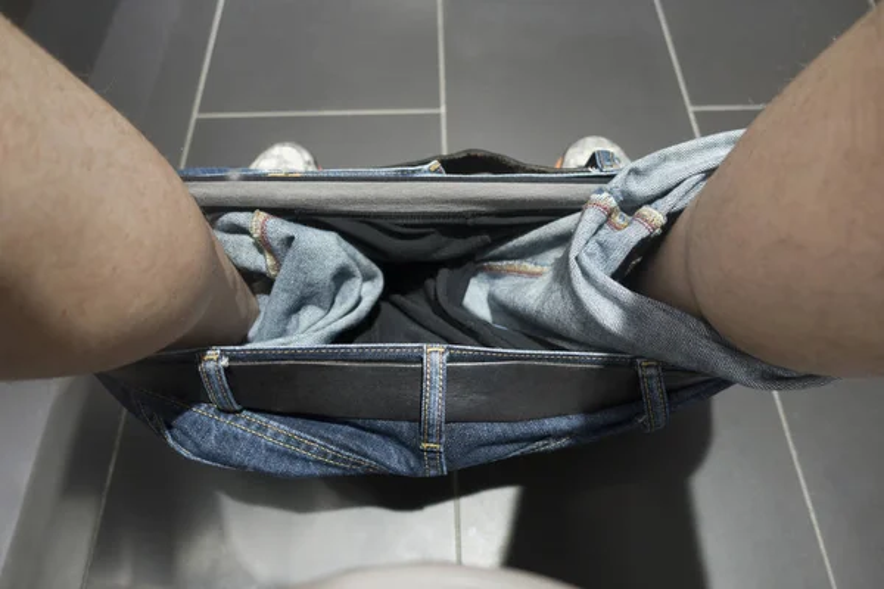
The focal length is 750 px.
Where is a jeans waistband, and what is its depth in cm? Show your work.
Pixel: (413, 380)
Endpoints: (112, 376), (727, 385)
Size in the image = sqrt((727 - 112)**2 + (385 - 376)**2) = 615 px
Actual size ~ 36.5 cm
Depth = focal length * actual size / size in the image = 750 * 36.5 / 615 = 44.5 cm
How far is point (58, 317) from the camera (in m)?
0.327
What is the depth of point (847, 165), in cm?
28.3
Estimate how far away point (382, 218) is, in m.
0.484
